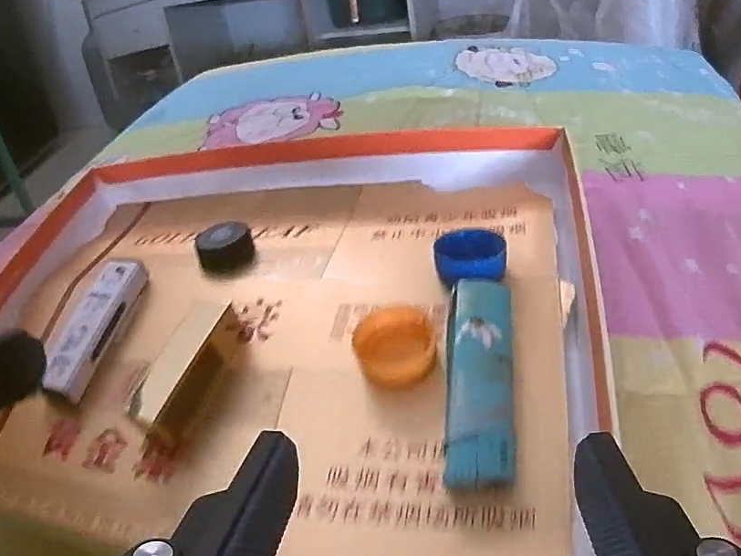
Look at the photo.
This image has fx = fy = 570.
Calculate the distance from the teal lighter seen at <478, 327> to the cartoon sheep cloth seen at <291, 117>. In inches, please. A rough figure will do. 11 in.
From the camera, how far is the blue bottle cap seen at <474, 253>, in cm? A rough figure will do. 23 cm.
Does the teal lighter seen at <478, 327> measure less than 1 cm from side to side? No.
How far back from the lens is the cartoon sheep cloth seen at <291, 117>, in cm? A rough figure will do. 41 cm.
